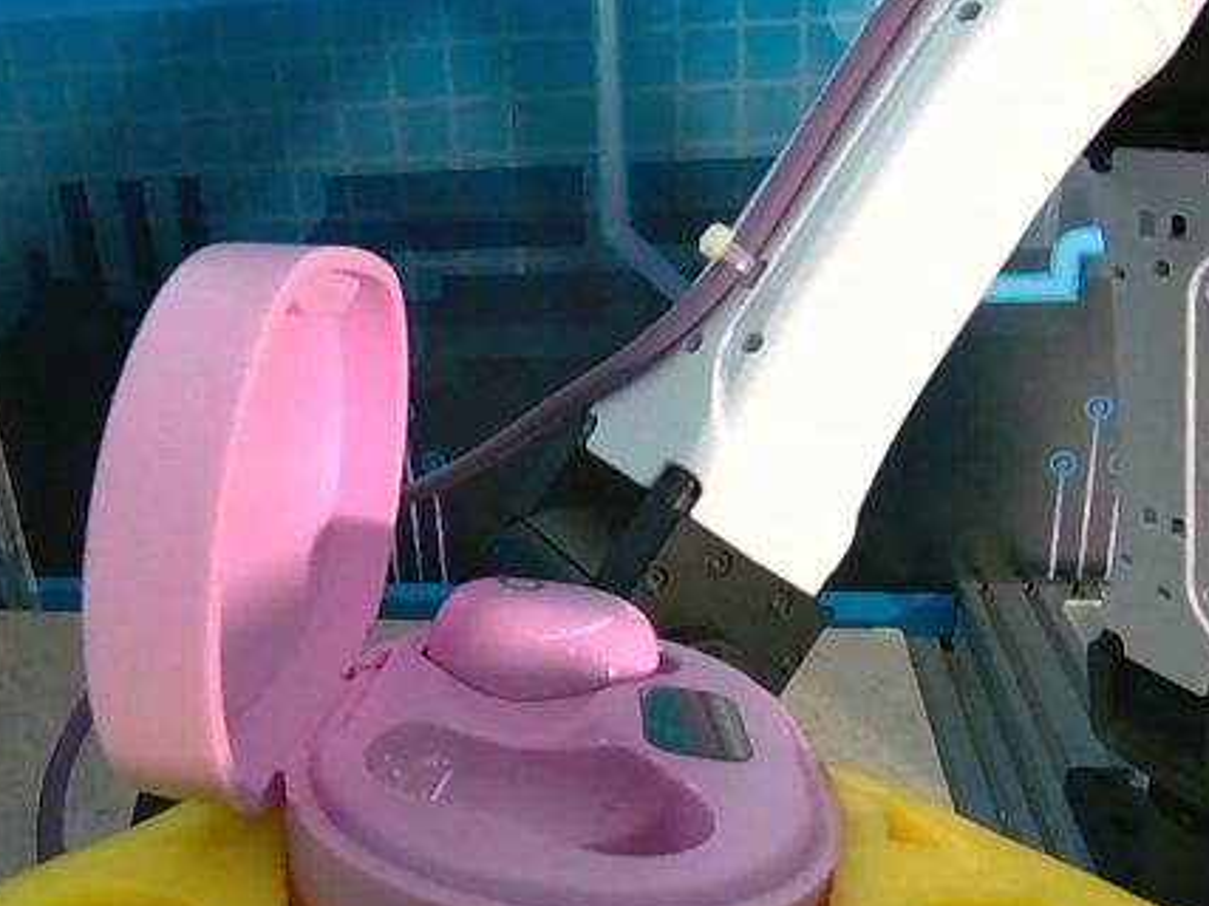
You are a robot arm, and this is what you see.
Question: If the pink earbud at <522, 641> were nudged slightly to the left from the camera's view, would the pink earbud at <522, 641> and the lid end up further apart or closer together?
Answer: closer together

Question: Would shifting the lid a little to the left in the picture bring it closer to the pink earbud at <522, 641> there?
Answer: no

